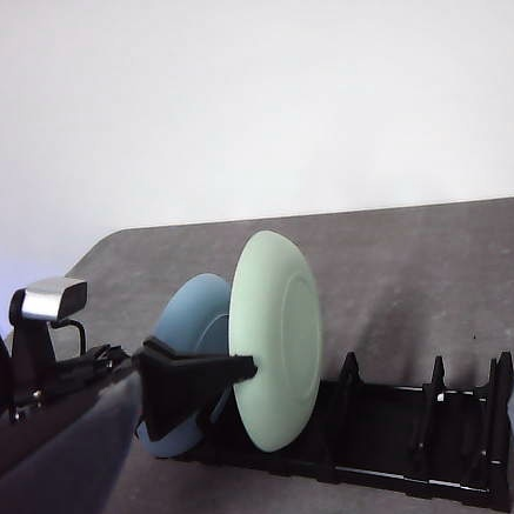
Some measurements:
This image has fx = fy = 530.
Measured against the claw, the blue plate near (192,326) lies left.
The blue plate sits 50.9 centimeters from the camera.
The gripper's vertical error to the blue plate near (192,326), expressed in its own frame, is 15.3 centimeters down.
